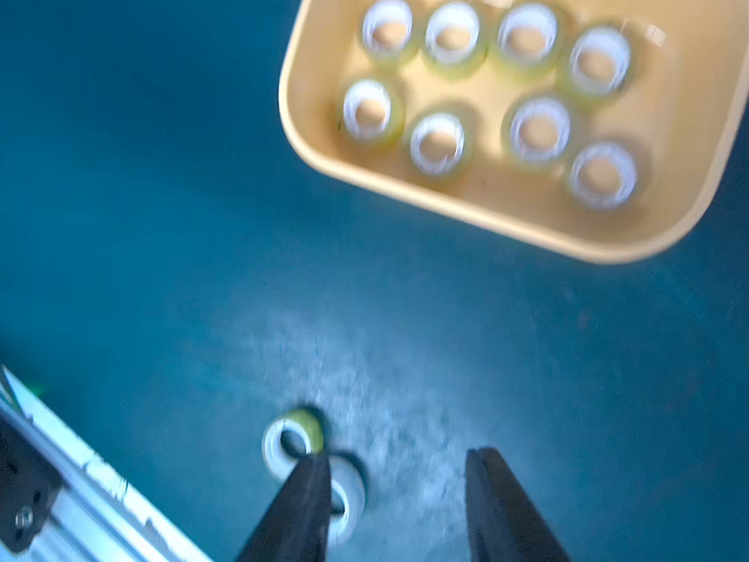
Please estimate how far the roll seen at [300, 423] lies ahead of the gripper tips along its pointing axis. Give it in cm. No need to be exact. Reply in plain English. The approach-axis offset between the TCP and the roll seen at [300, 423] is 15 centimeters.
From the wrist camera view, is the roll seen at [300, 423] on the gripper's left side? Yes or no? Yes.
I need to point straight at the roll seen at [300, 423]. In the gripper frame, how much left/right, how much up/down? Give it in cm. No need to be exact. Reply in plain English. To center the roll seen at [300, 423] on the tool axis, the gripper moves 6 centimeters left and 15 centimeters down.
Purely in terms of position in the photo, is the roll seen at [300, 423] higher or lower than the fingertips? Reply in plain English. The roll seen at [300, 423] is higher in the photo.
